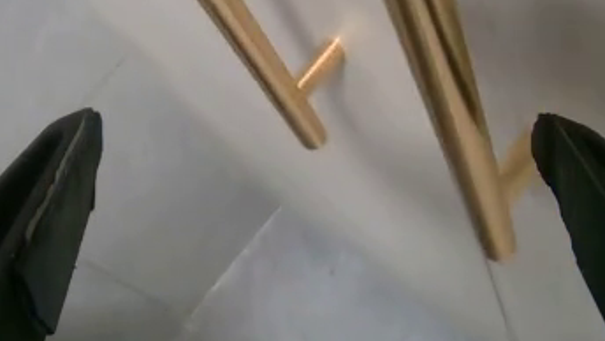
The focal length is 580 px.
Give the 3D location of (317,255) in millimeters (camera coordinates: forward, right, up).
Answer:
(843, 22, -122)

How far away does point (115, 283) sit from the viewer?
2.319ft

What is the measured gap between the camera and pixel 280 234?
0.880 m

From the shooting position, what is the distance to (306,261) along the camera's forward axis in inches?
33.50

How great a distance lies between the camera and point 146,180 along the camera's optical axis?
65.2 cm

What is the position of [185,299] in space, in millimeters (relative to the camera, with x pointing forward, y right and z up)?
(832, -168, -185)

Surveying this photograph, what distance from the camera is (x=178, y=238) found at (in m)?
0.729

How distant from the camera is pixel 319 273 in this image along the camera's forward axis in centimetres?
83.4

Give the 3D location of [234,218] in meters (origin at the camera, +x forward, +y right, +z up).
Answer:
(0.801, -0.094, -0.066)

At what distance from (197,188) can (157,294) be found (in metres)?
0.175

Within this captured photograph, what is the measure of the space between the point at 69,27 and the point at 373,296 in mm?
507

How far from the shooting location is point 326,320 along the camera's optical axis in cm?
79.9

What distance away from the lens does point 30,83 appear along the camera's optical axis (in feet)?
1.696

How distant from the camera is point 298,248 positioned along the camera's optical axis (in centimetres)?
86.3
